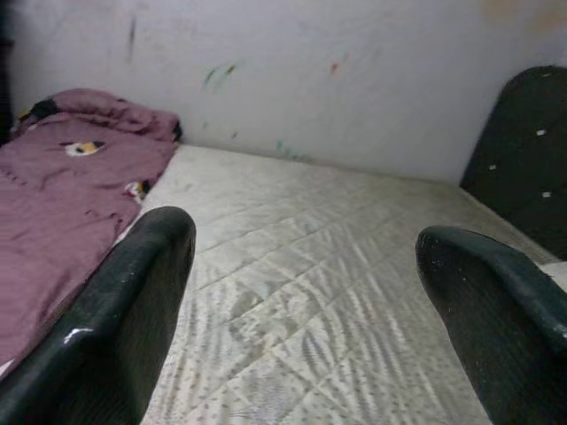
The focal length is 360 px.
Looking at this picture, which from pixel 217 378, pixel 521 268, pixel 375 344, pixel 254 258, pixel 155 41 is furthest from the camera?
pixel 155 41

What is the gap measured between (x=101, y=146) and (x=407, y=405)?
109.3cm

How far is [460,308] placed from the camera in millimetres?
83

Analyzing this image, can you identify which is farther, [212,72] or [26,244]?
[212,72]

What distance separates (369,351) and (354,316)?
0.08 metres

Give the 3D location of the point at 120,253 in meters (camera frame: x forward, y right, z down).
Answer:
(0.072, -0.033, 0.008)

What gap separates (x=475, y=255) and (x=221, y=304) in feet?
2.13

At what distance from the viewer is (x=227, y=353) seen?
0.58 metres

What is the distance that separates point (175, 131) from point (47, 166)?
18.33 inches

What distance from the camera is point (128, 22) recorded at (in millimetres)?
1236

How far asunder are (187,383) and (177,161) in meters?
0.88

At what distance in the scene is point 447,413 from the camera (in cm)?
56.4

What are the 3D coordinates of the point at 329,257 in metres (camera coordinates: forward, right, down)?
(0.897, 0.107, 0.113)

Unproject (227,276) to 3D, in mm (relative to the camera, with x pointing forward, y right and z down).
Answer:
(755, -122, 135)

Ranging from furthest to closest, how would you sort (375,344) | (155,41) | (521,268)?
(155,41) → (375,344) → (521,268)

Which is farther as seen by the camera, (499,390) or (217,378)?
(217,378)

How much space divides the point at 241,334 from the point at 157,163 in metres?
0.71

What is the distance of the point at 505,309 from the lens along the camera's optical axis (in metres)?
0.07

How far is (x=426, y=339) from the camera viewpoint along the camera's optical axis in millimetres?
705

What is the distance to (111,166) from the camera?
1.04 meters

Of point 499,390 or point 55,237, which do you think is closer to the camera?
point 499,390

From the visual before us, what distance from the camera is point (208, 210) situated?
38.96 inches

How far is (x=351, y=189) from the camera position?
53.22 inches
